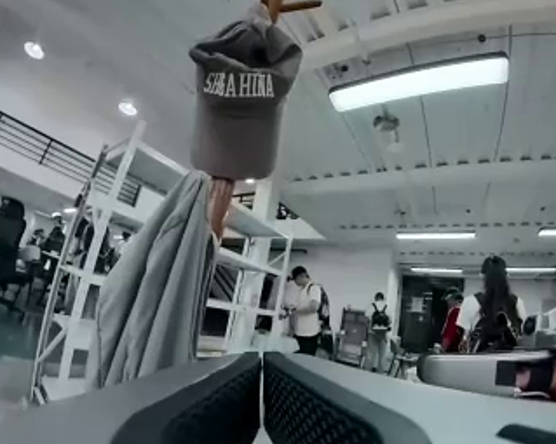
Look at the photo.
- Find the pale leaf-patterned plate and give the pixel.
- pale leaf-patterned plate not found
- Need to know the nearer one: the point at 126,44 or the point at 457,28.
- the point at 457,28
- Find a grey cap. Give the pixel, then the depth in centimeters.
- 243,114, 31 centimetres
